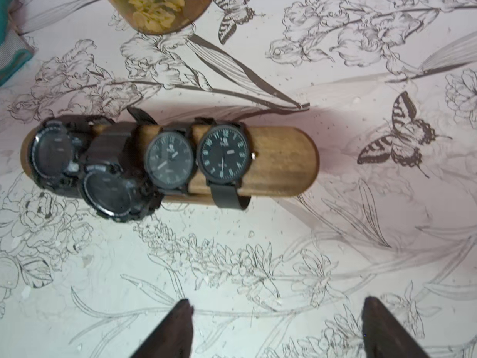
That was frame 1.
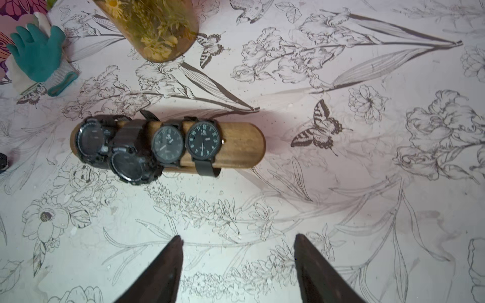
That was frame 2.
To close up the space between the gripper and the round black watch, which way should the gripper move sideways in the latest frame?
left
